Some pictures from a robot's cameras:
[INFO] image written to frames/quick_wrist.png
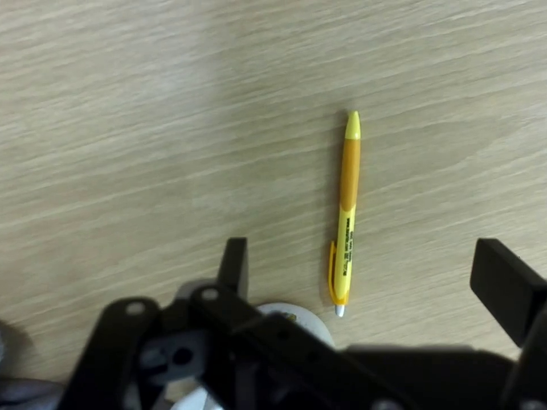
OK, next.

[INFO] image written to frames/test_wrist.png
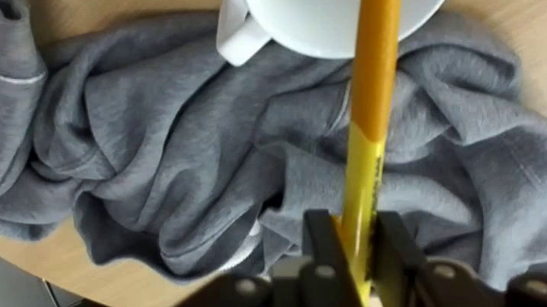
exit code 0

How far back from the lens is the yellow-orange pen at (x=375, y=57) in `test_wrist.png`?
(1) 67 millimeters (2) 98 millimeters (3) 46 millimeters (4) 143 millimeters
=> 4
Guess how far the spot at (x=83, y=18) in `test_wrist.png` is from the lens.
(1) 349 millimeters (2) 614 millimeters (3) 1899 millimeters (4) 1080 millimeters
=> 1
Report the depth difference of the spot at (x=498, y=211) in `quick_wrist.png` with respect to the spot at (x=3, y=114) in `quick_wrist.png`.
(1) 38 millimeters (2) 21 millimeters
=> 1
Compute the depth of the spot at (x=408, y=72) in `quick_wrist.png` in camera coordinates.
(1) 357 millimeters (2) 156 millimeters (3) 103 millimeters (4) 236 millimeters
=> 4
